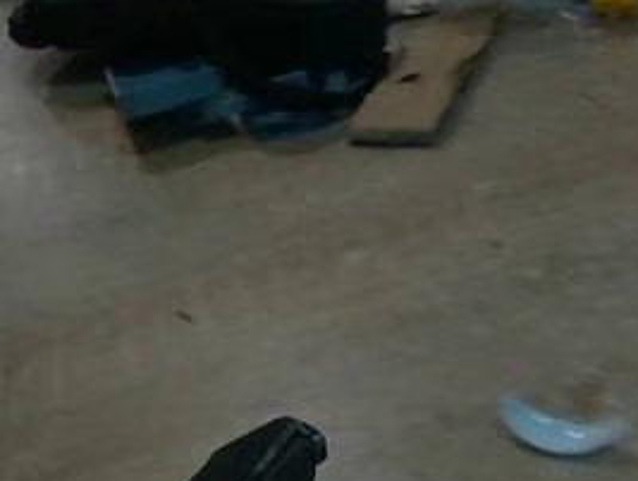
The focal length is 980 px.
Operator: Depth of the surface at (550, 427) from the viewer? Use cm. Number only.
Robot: 26.7
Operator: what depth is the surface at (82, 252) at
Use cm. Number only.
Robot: 40.2
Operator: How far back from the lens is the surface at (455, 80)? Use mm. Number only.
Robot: 448
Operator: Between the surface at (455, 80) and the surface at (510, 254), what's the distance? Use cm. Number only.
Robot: 13.2
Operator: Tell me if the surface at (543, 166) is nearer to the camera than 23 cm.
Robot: no
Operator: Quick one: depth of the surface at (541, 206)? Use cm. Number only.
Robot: 36.2
